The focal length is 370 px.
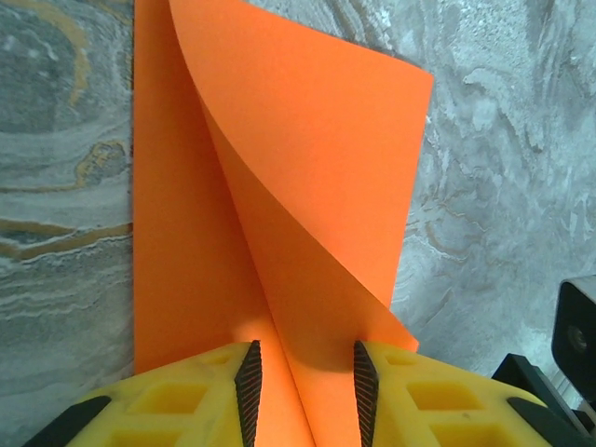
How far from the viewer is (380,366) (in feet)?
0.24

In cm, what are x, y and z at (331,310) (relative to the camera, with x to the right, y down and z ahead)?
(0.8, 2.4, 10.0)

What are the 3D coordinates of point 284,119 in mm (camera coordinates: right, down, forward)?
(-5, -26, 91)

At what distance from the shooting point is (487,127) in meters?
0.17

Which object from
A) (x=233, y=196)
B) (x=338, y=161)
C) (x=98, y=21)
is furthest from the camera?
(x=338, y=161)

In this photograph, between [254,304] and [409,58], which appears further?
[409,58]

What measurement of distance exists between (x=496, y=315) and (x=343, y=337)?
0.18m

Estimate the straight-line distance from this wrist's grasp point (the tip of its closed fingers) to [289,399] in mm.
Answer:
27

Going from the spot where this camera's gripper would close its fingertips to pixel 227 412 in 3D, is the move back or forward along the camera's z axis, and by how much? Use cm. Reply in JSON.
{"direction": "back", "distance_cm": 3.3}

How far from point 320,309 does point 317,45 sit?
0.07 m

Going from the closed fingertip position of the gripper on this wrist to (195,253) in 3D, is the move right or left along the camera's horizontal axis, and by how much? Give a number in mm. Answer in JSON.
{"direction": "left", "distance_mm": 25}

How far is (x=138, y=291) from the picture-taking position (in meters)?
0.08

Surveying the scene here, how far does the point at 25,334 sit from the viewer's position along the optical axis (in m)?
0.07

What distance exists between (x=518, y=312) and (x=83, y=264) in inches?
11.60

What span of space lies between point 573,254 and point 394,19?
1.168ft

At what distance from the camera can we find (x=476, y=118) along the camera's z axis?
0.532ft

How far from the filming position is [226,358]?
0.08 m

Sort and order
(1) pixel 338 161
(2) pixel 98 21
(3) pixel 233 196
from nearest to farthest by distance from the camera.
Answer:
1. (2) pixel 98 21
2. (3) pixel 233 196
3. (1) pixel 338 161

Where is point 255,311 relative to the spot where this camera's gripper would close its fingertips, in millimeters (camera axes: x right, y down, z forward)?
(-14, -12, 3)

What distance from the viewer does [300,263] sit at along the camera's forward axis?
0.310 ft

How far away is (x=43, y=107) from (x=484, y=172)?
179 mm

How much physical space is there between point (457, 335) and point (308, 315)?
0.455 ft

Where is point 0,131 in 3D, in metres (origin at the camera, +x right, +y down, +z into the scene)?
(-0.048, -0.015, 0.057)

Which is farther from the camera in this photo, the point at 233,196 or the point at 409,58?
the point at 409,58

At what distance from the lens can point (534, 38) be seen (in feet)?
0.61

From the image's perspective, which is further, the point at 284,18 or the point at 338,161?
the point at 338,161

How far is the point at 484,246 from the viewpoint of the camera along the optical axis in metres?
0.20
